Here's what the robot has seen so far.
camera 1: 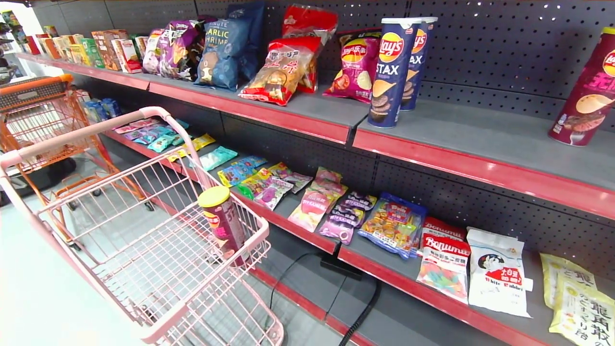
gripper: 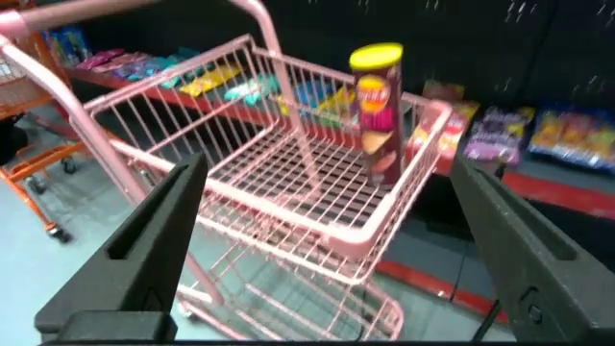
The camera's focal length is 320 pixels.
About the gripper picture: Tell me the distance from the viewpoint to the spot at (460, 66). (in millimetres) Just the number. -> 854
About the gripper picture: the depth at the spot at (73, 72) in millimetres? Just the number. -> 1384
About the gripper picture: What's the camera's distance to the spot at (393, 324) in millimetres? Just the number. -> 846
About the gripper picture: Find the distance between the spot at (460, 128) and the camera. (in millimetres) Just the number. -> 738
